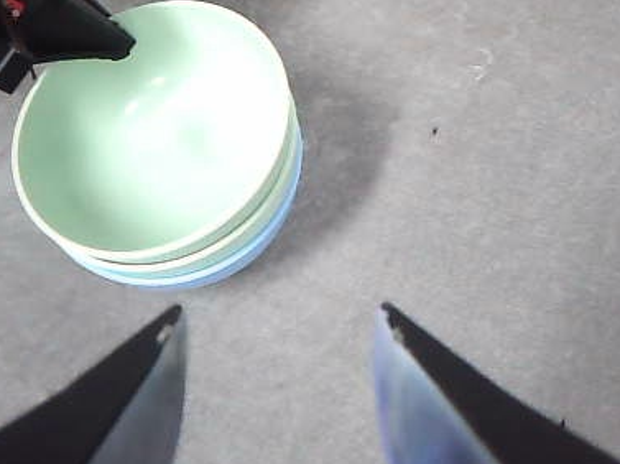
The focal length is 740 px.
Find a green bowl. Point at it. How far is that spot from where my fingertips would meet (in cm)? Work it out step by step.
Where the fingertips would meet: at (282, 323), depth ≈ 13.4 cm
Green bowl: at (147, 153), depth ≈ 40.6 cm
Forward = object depth - fingertip depth = 40.6 - 13.4 = 27.2 cm
Right of the fingertips ≈ -7.4 cm
Down from the fingertips ≈ -4.0 cm
Straight-line distance = sqrt(forward^2 + right^2 + down^2) = sqrt(27.2^2 + (-7.4)^2 + (-4.0)^2) = 28.5 cm
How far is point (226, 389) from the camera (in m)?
0.374
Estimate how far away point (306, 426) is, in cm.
36.0
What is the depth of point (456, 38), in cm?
44.1
